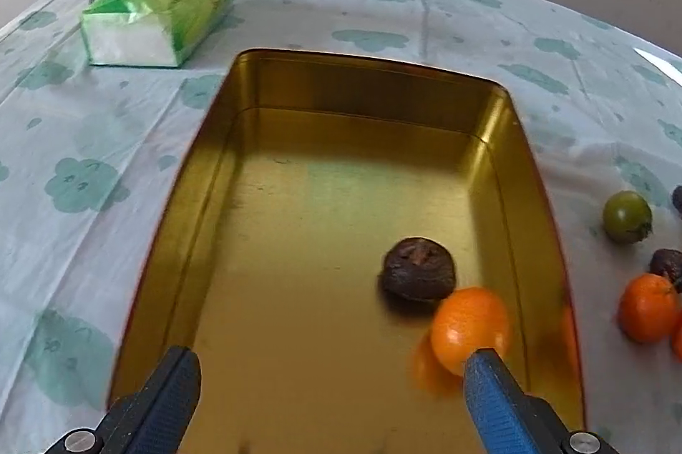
Question: Someone faces the lens and wants the orange at (469, 327). Starting from the green tissue pack, which way should they reach, their right or left?
Answer: Left

Question: If the green tissue pack were stacked directly on top of the dark brown fruit at (418, 268), which way would the green tissue pack have to shift sideways in the image: left or right?
Answer: Right

Question: Dragging the orange at (469, 327) to the left in the image: away from the centre or toward the centre?
Answer: Toward the centre

Question: If the photo were flipped upside down, which of the green tissue pack or the orange at (469, 327) would end up nearer the bottom edge?
Answer: The green tissue pack

Question: Using a heat-style depth colormap where near is light and far is dark, would the orange at (469, 327) or the green tissue pack be the lighter patch? Answer the green tissue pack or the orange at (469, 327).
Answer: The orange

